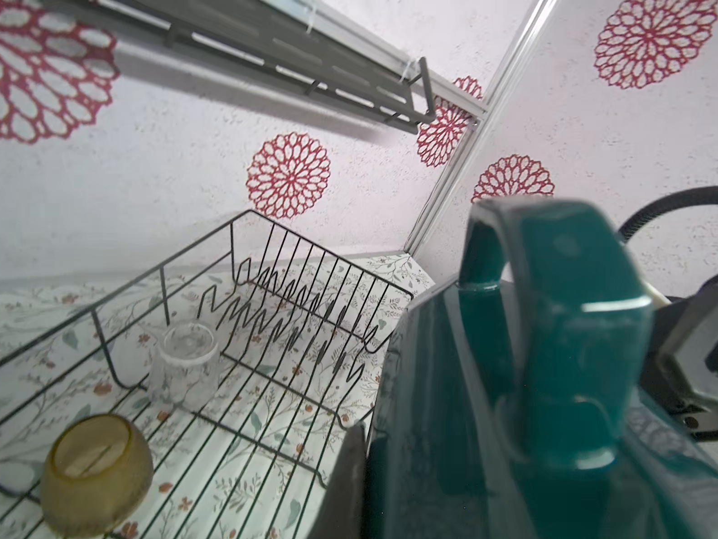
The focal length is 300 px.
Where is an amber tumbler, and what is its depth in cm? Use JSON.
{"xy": [98, 476], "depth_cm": 21.6}
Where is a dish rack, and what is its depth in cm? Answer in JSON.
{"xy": [254, 400], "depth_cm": 40.5}
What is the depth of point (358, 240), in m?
0.80
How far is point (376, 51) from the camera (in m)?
0.47
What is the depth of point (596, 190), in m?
0.64
